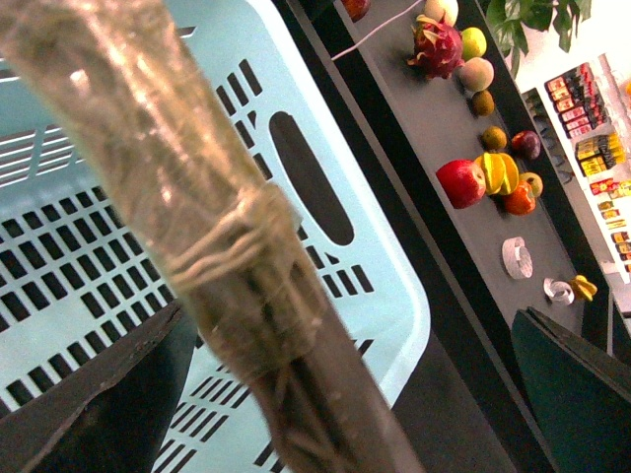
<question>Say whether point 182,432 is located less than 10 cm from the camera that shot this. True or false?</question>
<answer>False.</answer>
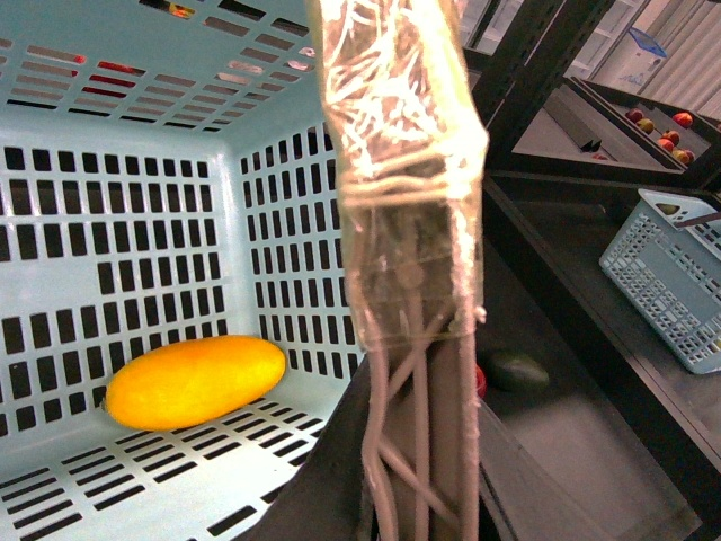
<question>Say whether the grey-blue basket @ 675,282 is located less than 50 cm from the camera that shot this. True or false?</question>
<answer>False.</answer>
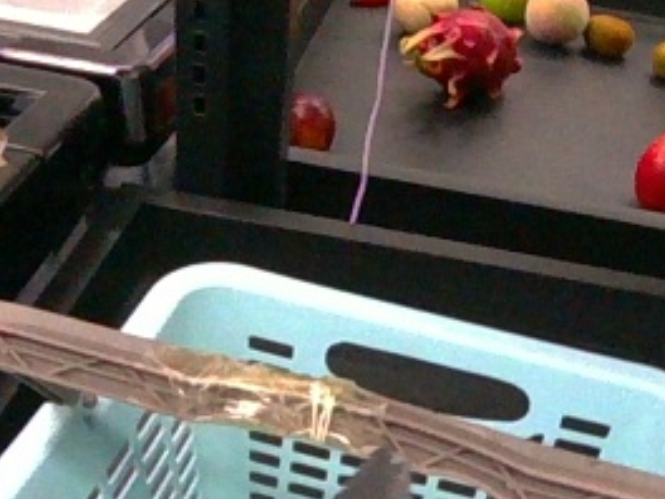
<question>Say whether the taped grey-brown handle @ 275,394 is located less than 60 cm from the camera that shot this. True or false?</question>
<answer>True.</answer>
